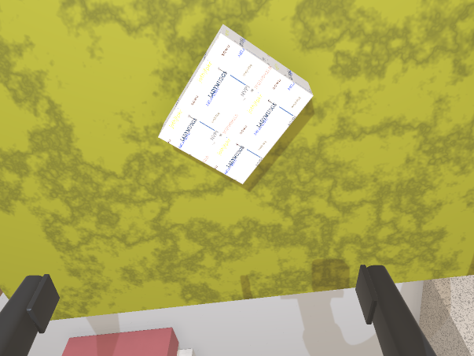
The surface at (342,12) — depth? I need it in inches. Roughly 14.5 in.
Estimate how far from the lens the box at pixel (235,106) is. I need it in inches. The box at pixel (235,106) sits about 14.9 in away.
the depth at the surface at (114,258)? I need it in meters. Depth: 0.552 m.
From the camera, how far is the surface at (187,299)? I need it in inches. Roughly 23.5 in from the viewpoint.
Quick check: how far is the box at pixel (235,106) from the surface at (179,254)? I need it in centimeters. Around 25.5 cm.
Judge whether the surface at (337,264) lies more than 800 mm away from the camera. no
